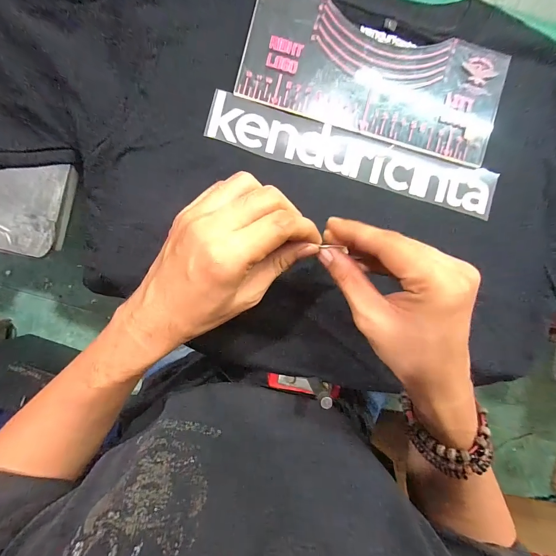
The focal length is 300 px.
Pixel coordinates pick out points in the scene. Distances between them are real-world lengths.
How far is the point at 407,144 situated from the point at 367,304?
0.631ft

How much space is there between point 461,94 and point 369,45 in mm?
106

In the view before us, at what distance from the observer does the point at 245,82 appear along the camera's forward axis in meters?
0.29

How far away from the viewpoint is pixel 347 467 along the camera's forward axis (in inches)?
10.05

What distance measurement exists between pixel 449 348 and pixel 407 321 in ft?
0.11

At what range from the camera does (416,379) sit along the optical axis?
0.681 feet

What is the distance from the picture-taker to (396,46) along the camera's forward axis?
301 millimetres

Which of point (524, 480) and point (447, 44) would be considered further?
point (524, 480)

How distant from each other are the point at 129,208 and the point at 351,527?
323 mm

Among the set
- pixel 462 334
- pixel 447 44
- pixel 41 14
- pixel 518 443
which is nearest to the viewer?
pixel 462 334

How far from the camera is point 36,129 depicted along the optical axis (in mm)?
271

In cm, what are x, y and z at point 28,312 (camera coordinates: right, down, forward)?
(-95.4, 13.2, 115.0)

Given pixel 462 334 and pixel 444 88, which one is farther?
pixel 444 88

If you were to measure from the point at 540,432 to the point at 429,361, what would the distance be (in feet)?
5.57

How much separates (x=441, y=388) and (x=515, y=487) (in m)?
1.60

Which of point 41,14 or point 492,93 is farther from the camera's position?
point 492,93

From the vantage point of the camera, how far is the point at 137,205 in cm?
29.9

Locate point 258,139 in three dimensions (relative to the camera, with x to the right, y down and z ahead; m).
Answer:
(-0.019, -0.135, 0.294)

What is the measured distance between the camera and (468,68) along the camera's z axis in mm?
304

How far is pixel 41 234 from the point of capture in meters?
0.28

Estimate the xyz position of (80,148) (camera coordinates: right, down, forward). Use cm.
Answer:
(-18.4, -12.1, 28.0)

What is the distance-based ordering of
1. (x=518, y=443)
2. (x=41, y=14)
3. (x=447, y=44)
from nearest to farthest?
(x=41, y=14) < (x=447, y=44) < (x=518, y=443)

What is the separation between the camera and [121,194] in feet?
0.97
